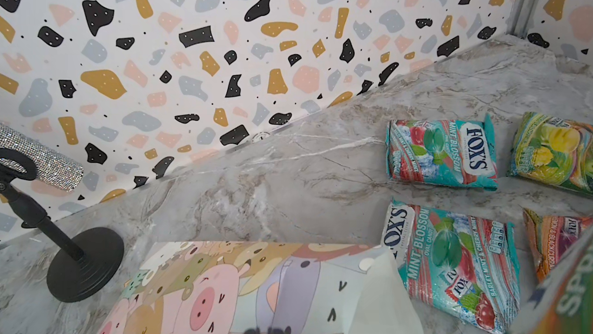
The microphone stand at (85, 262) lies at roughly 470 millimetres from the camera.
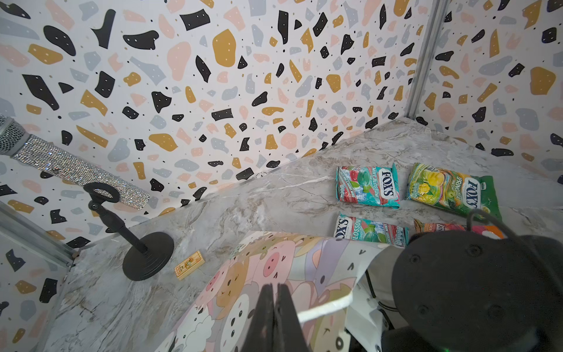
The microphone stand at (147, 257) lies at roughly 459 millimetres from the camera.
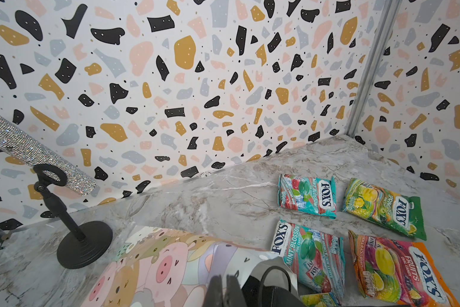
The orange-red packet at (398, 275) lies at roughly 358 millimetres from the camera.
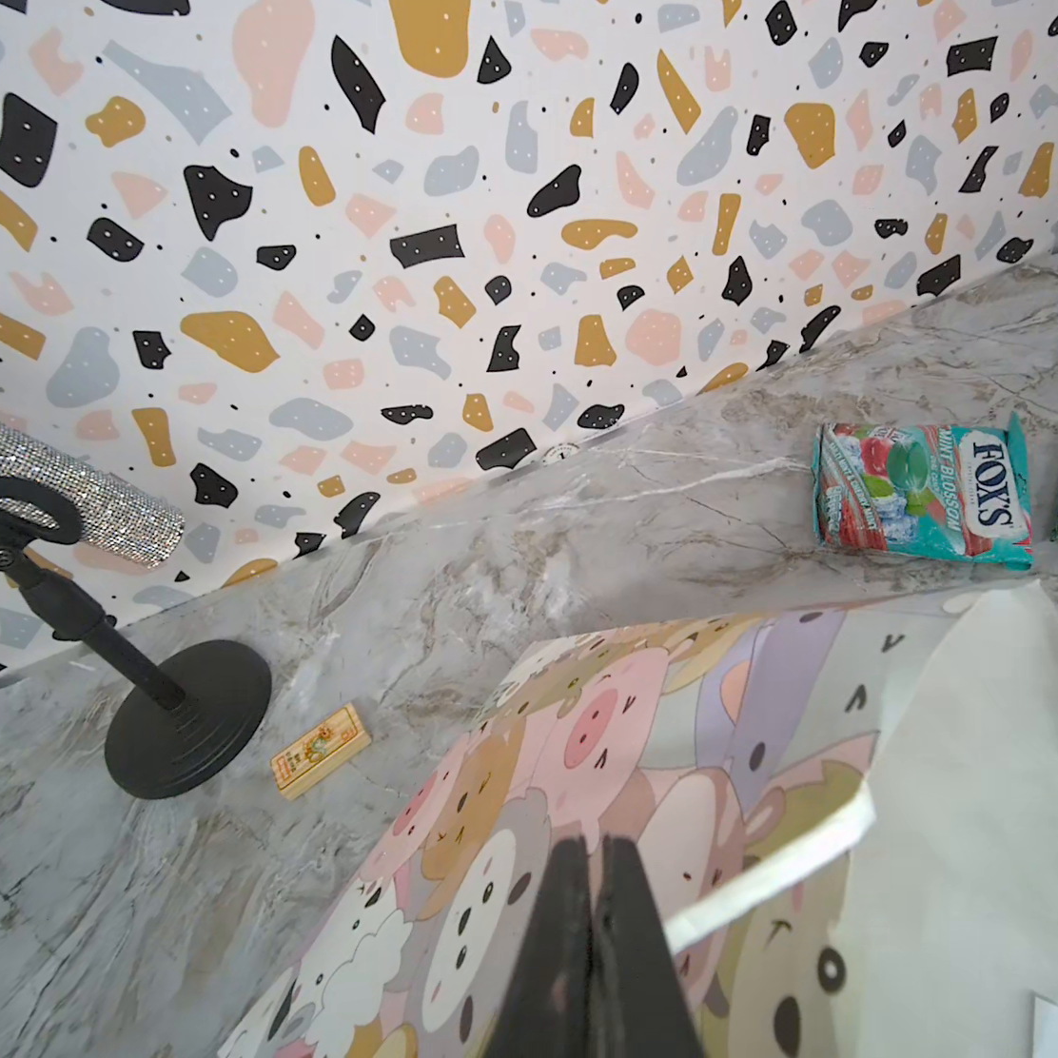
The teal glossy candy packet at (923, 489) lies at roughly 458 millimetres from the camera.
